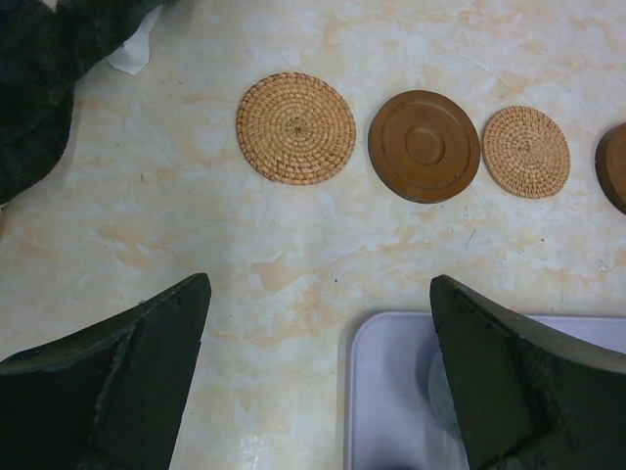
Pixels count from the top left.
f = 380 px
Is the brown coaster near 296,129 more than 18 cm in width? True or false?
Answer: false
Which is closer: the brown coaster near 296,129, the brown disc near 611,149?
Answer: the brown coaster
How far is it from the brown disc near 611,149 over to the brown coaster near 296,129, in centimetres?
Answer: 32.7 cm
